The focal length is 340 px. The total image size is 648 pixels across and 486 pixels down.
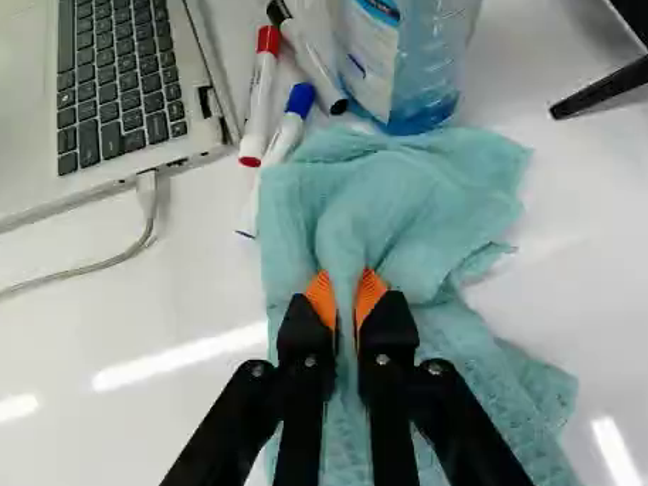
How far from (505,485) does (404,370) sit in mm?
48

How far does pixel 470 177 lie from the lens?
20.2 centimetres

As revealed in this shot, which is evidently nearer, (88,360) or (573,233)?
(573,233)

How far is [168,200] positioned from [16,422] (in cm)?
16.5

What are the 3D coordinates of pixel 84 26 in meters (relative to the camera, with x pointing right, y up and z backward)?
(-0.210, 0.191, -0.295)

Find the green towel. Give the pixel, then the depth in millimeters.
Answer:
(420, 214), 190 millimeters

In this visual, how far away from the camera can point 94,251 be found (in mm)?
246

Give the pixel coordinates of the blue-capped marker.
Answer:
(285, 136)

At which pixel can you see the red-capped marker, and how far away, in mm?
(257, 108), 241 mm

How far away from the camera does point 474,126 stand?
0.737 feet

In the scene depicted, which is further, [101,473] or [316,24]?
[316,24]

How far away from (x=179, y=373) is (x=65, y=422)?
7.6 cm

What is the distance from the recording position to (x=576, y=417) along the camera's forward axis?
0.17m

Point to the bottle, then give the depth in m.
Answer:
[420, 85], 0.180 m

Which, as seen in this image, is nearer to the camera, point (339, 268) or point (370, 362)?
point (370, 362)

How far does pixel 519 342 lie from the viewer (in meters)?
0.19

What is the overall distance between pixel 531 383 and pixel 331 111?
20.7 centimetres

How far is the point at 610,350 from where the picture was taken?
17.7cm

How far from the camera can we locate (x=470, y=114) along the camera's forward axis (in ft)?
0.75

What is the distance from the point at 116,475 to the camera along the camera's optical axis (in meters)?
0.20

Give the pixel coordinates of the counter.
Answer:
(88,482)

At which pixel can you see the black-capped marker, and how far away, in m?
(308, 60), 0.246 m

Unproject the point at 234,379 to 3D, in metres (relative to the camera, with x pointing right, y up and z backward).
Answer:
(-0.032, -0.049, -0.125)
